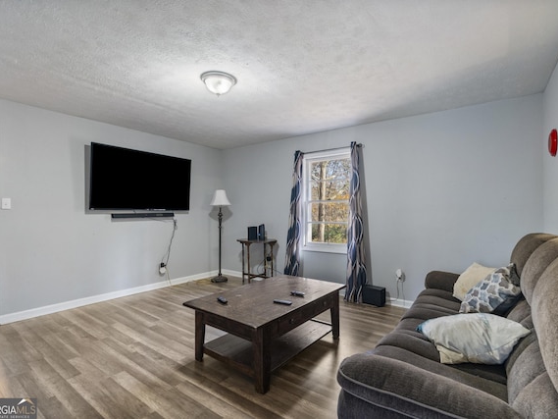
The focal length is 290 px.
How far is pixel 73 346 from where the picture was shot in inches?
102

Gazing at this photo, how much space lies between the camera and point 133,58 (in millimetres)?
2276

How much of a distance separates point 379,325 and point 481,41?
2.62m

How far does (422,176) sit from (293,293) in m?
2.19

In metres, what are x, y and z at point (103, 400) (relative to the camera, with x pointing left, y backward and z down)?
(1.11, -1.86, 1.21)

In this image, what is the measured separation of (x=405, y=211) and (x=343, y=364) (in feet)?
9.21

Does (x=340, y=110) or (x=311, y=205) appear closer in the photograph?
(x=340, y=110)

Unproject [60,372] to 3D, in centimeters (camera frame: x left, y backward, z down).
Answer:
(162, -219, 121)

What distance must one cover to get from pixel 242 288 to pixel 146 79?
2.10 metres

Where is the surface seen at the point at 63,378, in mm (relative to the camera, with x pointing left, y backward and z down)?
(1540, -2110, 1208)

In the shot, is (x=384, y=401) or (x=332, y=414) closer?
(x=384, y=401)

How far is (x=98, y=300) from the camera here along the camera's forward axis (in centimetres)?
387

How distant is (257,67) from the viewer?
2.38 m

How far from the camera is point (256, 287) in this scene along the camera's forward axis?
2.80m

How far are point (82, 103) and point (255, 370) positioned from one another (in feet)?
10.8

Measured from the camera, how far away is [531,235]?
198 centimetres

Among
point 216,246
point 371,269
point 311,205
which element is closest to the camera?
point 371,269

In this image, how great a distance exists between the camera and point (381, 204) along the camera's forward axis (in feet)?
12.2

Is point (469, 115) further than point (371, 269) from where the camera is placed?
No

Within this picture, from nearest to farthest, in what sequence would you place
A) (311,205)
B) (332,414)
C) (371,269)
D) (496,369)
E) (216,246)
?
(496,369) → (332,414) → (371,269) → (311,205) → (216,246)

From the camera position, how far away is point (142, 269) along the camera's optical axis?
439 centimetres

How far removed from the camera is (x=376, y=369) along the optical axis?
42.2 inches

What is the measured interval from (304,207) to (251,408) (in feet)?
9.98
